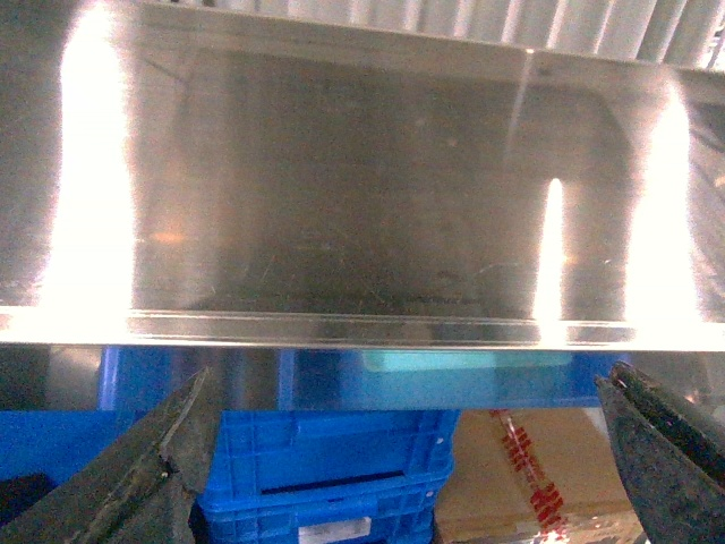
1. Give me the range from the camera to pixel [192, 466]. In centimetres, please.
8.5 cm
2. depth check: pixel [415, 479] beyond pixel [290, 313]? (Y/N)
Y
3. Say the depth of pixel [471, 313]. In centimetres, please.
31.0 cm
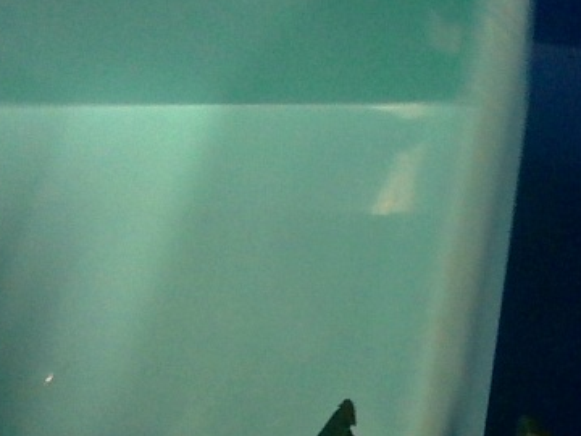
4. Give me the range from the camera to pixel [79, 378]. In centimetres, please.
20.7 cm
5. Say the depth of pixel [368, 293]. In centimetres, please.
19.3 cm
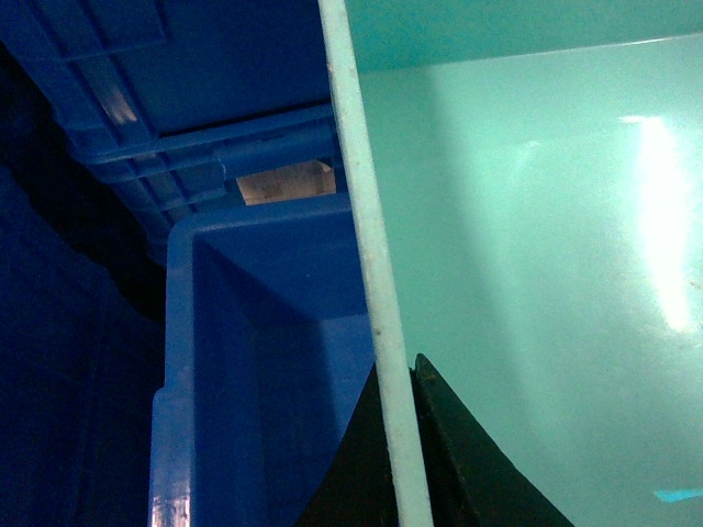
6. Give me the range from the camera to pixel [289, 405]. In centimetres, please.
38.7 cm
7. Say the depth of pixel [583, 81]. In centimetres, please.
17.7 cm
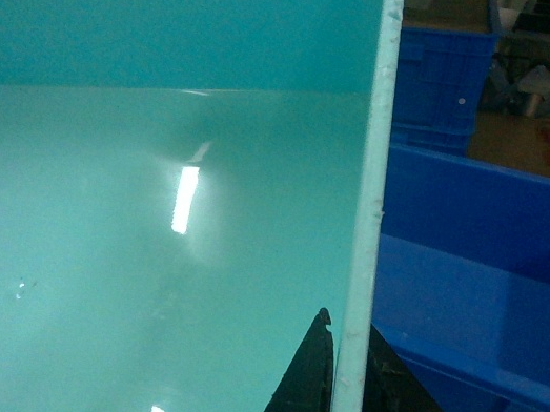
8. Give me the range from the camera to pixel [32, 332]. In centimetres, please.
17.9 cm
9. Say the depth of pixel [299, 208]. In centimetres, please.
16.7 cm
